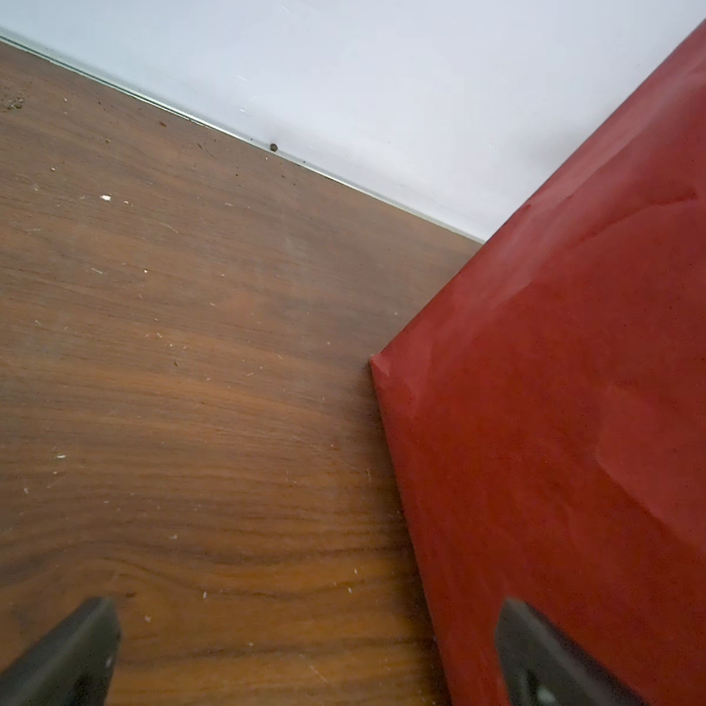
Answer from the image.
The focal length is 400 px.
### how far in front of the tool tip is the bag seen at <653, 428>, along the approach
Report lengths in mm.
Approx. 41 millimetres.

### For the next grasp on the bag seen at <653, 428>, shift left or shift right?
Right.

